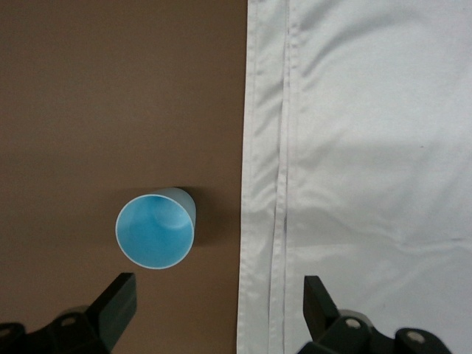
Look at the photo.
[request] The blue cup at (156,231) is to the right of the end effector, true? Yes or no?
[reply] no
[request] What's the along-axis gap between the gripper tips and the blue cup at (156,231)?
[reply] approx. 18.0cm
